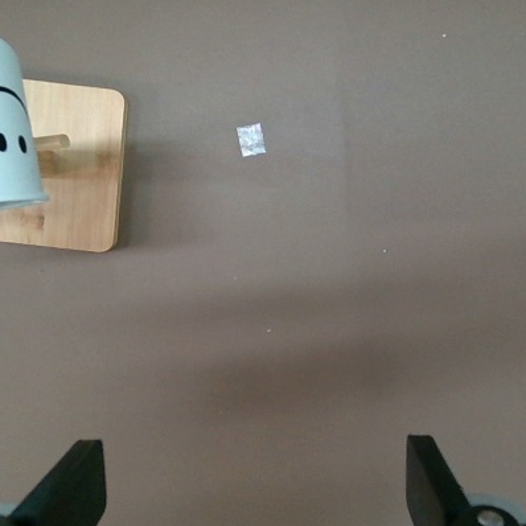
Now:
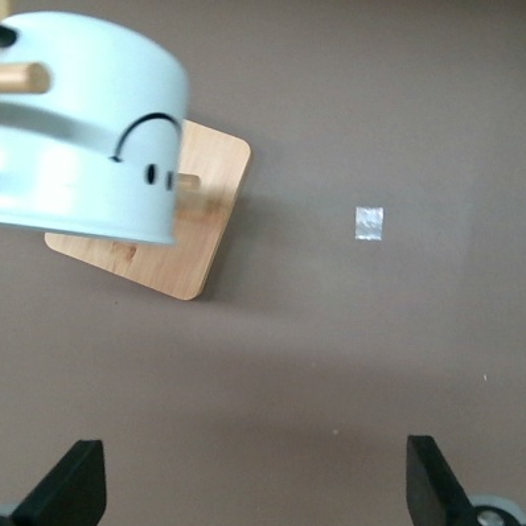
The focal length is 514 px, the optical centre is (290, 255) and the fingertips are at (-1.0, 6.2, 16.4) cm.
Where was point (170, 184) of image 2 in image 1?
[25, 147]
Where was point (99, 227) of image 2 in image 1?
out of view
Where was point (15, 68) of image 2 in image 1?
out of view
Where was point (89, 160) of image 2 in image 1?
out of view
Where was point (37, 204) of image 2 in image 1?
out of view
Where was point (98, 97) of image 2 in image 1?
out of view
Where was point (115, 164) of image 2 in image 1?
out of view
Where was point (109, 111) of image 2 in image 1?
out of view
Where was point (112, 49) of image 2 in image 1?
out of view
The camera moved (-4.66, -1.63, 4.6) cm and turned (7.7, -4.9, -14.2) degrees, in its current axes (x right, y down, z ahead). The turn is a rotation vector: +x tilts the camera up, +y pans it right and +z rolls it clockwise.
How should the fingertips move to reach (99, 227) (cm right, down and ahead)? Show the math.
In image 1: out of view, so can't triangulate
Estimated depth ≈ 20.6 cm
Right of the camera = (x − centre x) × depth ÷ focal length = (99 − 290) × 20.6 ÷ 514 = -7.7 cm
Down from the camera = (y − centre y) × depth ÷ focal length = (227 − 255) × 20.6 ÷ 514 = -1.1 cm
From the fingertips = (right, down, depth) − fingertips = (-7.7, -1.1, 20.6) − (-1.0, 6.2, 16.4) = (-6.7, -7.3, 4.2) cm
Would closing now pinch that exact spot? no
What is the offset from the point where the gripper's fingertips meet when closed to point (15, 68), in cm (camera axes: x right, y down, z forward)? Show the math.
In image 1: out of view, so can't triangulate
Estimated depth ≈ 15.8 cm
Right of the camera ≈ -8.6 cm
Down from the camera ≈ -5.8 cm
From the fingertips = (right, down, depth) − fingertips = (-8.6, -5.8, 15.8) − (-1.0, 6.2, 16.4) = (-7.6, -12.0, -0.6) cm
Would closing now pinch that exact spot? no
